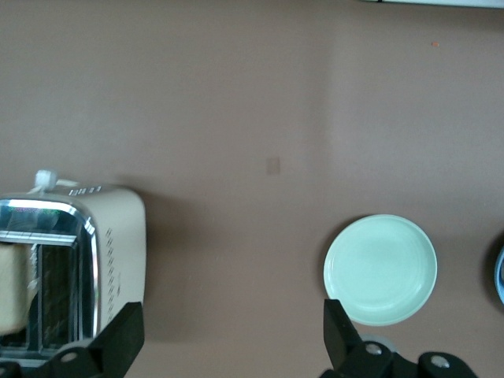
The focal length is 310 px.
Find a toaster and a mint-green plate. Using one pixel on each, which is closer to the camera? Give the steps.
Toaster: at (79, 234), depth ≈ 36.3 cm
Mint-green plate: at (380, 267), depth ≈ 54.6 cm
Depths: 36.3 < 54.6
Closer to the camera: toaster
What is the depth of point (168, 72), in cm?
52.1
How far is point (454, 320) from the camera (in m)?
0.563
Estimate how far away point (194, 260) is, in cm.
55.5
